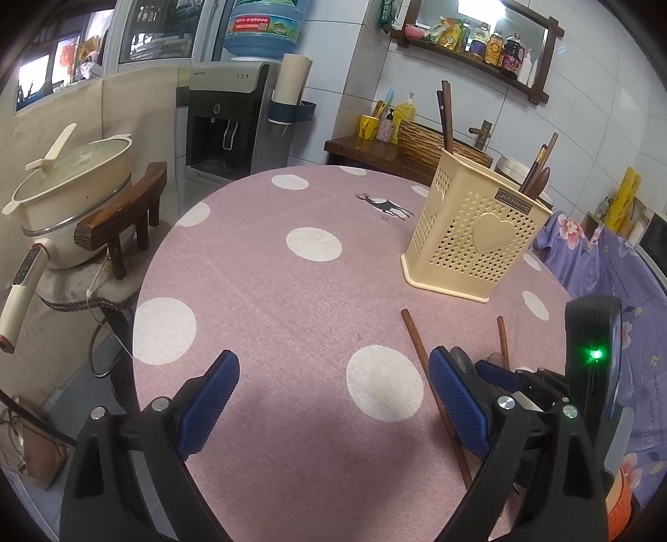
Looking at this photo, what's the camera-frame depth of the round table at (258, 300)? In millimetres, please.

approx. 229 millimetres

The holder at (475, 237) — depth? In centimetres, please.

approx. 24.2 centimetres

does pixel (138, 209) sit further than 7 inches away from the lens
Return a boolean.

true

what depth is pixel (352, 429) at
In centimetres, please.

approx. 16.0 centimetres

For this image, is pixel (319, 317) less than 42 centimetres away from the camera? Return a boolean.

true

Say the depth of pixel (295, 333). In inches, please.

approx. 8.3 inches

